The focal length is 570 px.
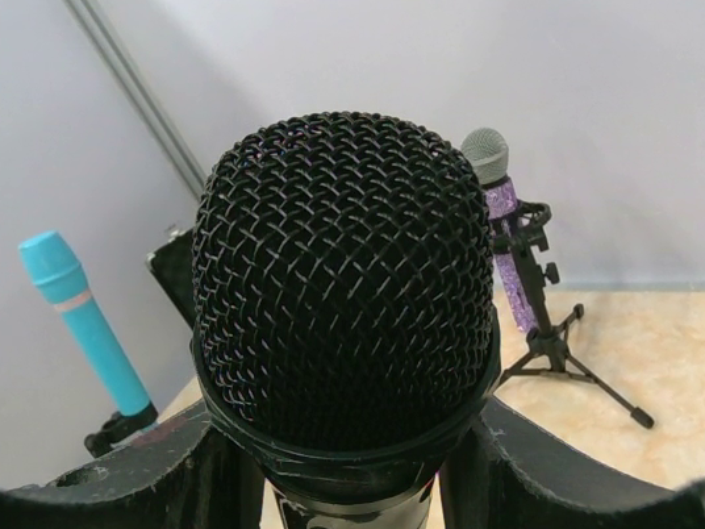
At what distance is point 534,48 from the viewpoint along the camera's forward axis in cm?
61.0

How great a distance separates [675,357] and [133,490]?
0.643 meters

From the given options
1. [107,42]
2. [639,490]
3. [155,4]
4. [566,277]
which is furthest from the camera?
[107,42]

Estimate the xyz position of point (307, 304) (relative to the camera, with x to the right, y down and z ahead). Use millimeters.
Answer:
(-5, 5, 67)

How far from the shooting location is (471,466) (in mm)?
94

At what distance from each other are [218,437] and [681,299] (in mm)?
687

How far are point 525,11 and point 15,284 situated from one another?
75.3 centimetres

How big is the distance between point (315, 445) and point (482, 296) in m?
0.030

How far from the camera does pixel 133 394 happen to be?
1.942ft

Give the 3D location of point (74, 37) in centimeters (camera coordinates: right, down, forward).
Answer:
(-42.5, -34.7, 89.1)

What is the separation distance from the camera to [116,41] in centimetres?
92.8

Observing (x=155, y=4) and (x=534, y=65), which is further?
(x=155, y=4)

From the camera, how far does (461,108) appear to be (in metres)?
0.700

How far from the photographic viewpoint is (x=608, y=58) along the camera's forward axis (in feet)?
1.893

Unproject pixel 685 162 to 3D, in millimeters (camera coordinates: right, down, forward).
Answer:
(359, -109, 600)

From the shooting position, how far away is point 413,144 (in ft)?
0.252

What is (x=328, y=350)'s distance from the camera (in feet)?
0.225

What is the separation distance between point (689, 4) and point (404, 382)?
591mm

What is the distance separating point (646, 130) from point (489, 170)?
185 mm

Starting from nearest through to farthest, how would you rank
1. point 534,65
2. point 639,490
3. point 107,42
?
point 639,490, point 534,65, point 107,42

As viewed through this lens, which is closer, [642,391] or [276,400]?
[276,400]

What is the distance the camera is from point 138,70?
95.5cm

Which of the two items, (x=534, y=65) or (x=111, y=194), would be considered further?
(x=111, y=194)
